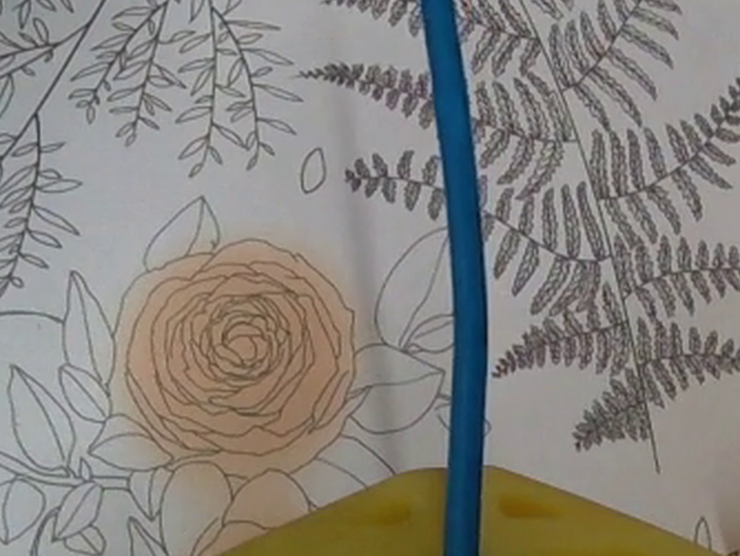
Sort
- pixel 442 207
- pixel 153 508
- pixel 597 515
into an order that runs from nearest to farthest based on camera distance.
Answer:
pixel 597 515
pixel 153 508
pixel 442 207

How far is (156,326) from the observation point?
15.1 cm

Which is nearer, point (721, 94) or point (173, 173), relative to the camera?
point (173, 173)

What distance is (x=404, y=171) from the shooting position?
0.545 feet

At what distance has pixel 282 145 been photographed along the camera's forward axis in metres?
0.16

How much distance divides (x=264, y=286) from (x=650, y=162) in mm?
84

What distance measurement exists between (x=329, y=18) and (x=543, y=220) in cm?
5.9

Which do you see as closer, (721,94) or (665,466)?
(665,466)

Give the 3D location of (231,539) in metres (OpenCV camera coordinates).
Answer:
(-0.022, 0.041, 0.145)

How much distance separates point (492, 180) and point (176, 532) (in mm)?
84

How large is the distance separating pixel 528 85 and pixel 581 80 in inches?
0.49

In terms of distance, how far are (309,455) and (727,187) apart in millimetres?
103

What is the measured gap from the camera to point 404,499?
85 mm

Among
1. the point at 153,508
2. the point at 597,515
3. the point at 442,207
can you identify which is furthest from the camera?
the point at 442,207

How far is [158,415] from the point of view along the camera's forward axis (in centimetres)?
14.8

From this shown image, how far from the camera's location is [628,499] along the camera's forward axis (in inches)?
6.19

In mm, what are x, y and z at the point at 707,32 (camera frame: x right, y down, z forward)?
(78, -56, 189)

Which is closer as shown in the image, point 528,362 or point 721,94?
point 528,362

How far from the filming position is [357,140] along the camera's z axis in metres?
0.17

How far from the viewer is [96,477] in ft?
0.47

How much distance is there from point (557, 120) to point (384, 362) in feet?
0.20

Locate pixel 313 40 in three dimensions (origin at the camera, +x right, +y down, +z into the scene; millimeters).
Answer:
(-11, -47, 170)

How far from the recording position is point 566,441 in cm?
15.8
